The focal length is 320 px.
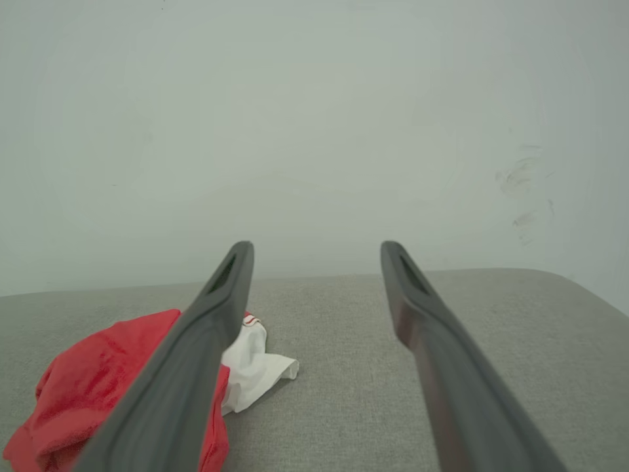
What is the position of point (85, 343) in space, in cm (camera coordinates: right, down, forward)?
(-19.7, 9.2, 26.8)

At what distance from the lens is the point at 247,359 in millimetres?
331

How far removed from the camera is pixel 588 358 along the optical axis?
1.017 ft

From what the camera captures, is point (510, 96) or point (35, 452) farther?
point (510, 96)

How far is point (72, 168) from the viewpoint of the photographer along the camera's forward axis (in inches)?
27.10

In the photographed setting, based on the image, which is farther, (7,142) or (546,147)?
(7,142)

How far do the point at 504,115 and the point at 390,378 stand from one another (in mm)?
539

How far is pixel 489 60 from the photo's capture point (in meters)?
0.56

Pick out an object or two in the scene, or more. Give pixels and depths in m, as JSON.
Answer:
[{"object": "pale wall", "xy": [314, 118], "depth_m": 0.614}, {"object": "garment", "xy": [98, 384], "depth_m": 0.247}, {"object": "white sleeve", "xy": [252, 364], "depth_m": 0.324}]

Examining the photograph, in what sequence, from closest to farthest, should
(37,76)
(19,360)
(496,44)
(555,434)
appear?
(555,434) → (19,360) → (496,44) → (37,76)

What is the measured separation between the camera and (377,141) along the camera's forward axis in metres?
0.62

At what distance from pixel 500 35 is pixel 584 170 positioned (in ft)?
1.01

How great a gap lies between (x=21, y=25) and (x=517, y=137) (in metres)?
1.00

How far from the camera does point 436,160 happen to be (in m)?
0.62

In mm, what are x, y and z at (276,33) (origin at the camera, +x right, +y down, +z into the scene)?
(-69, -369, 570)

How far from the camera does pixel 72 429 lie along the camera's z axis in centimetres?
20.3

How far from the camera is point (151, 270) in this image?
76.0 centimetres

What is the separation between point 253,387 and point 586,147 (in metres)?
0.72
